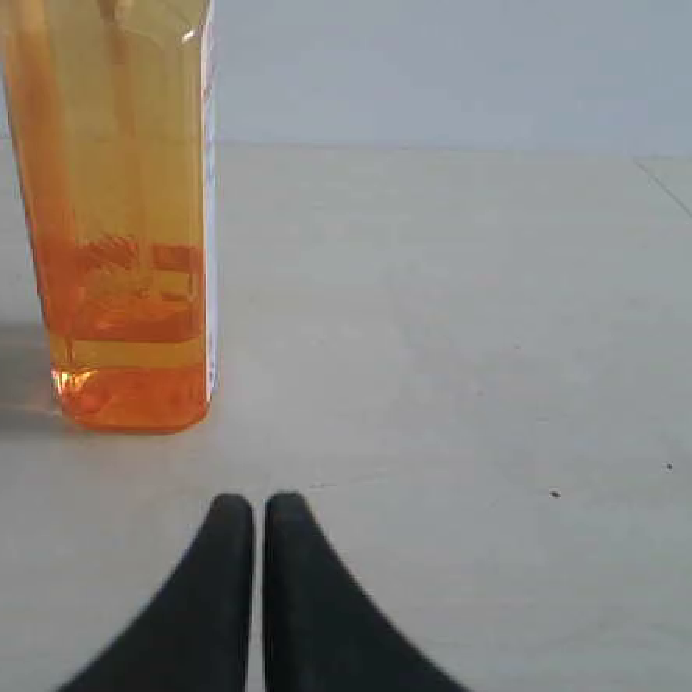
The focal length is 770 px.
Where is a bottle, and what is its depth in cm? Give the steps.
Location: (127, 236)
Edge pixels: (24, 216), (207, 216)
Span in the image = 207 − 24 = 183 px
Real span ≈ 7.1 cm
Depth = focal length × real span / span in the image = 770 × 7.1 / 183 = 29.9 cm
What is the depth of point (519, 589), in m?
0.305
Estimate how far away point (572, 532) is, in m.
0.330
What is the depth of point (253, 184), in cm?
58.9
